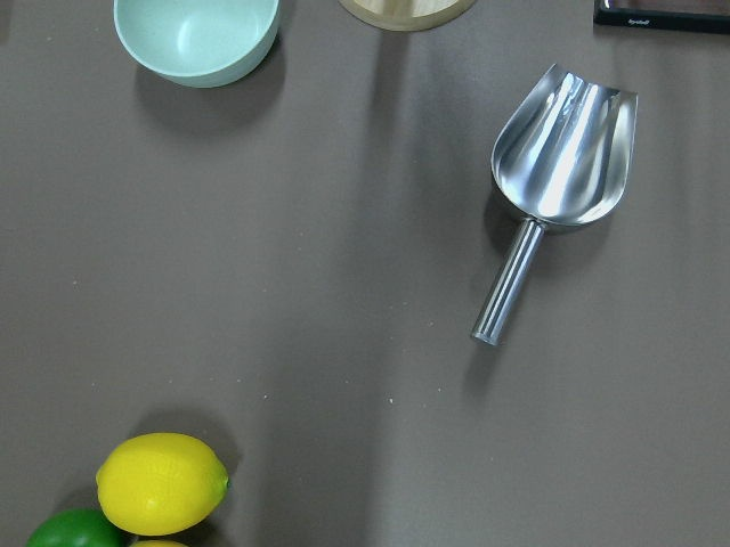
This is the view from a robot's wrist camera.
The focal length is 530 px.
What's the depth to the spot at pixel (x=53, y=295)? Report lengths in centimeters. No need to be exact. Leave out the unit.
44
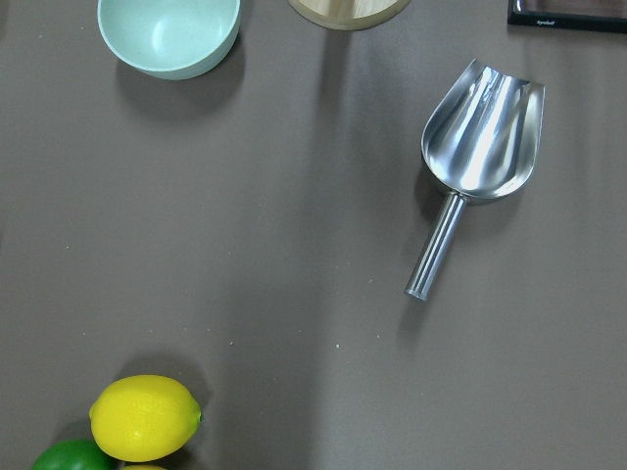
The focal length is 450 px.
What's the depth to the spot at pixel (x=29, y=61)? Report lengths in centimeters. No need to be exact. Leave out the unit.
48
